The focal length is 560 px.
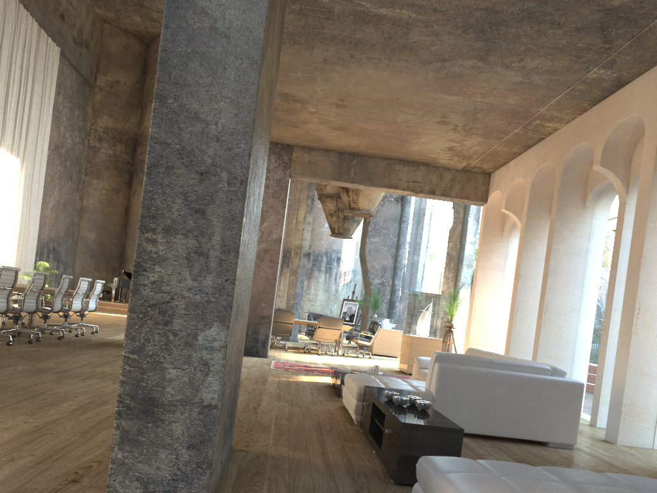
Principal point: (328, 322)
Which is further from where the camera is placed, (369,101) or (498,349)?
(498,349)

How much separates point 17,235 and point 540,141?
15814 millimetres

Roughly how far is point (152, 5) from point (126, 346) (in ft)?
75.1

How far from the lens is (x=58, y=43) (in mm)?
19258

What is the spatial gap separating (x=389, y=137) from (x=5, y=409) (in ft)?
22.9

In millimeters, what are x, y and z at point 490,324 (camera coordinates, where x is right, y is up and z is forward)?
(3018, -32, 10505)

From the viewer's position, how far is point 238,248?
8.15ft

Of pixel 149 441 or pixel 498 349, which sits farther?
pixel 498 349

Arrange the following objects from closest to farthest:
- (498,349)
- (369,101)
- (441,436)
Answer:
(441,436) → (369,101) → (498,349)

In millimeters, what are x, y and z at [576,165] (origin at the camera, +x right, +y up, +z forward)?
(3304, 2089, 7513)

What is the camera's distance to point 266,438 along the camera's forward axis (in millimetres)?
4018

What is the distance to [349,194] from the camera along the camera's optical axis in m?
14.6

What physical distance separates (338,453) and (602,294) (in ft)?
107

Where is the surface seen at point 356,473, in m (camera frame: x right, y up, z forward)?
(0.17, -0.91, 3.40)

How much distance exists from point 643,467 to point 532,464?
1.14 m

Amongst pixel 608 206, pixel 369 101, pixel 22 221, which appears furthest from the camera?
pixel 608 206

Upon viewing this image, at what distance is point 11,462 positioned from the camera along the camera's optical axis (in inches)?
111

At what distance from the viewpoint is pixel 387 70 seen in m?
6.61

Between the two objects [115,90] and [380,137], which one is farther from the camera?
[115,90]

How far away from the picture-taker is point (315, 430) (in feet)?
14.7

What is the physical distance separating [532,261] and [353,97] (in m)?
3.59

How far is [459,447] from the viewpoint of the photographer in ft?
10.7

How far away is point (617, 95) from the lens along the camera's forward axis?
639cm
